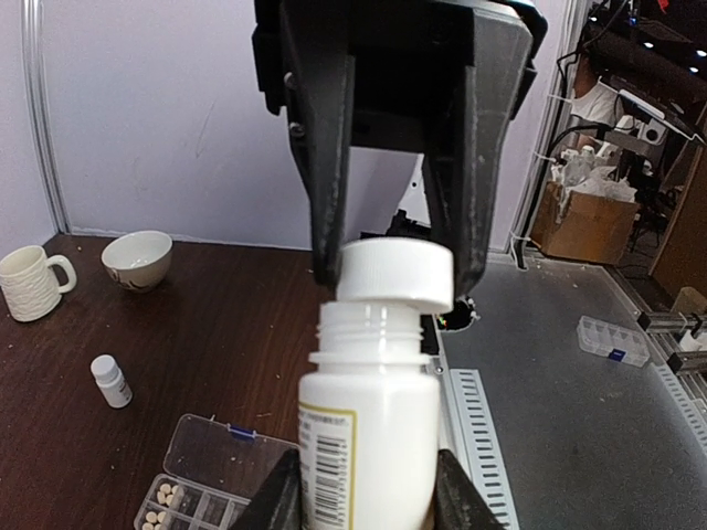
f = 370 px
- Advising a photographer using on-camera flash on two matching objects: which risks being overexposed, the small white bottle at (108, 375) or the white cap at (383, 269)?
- the white cap
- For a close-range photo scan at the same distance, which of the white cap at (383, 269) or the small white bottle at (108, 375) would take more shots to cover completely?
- the small white bottle
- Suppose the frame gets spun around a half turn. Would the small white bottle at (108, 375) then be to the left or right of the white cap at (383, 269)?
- right
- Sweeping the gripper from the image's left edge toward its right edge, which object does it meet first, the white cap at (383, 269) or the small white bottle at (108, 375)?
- the small white bottle
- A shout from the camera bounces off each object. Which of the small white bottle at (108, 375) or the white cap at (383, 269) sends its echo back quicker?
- the white cap
